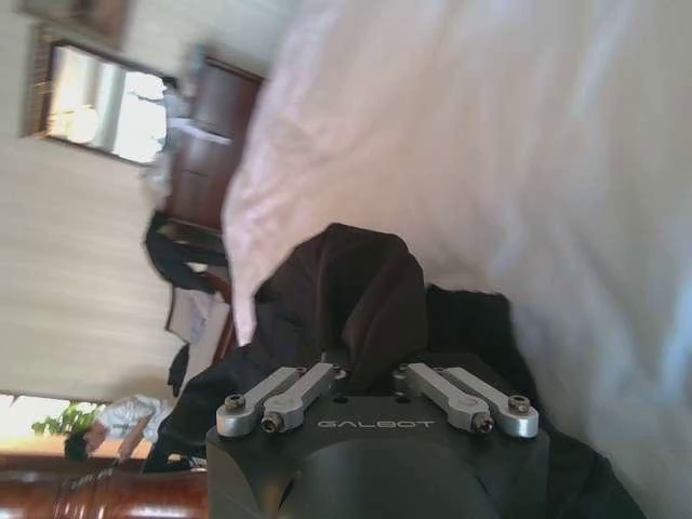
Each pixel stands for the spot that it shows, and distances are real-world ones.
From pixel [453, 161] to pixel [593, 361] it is 0.21 meters.
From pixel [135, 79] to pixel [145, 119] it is 0.28 meters.
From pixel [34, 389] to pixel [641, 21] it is 4.80 meters.
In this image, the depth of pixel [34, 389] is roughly 3.80 meters.
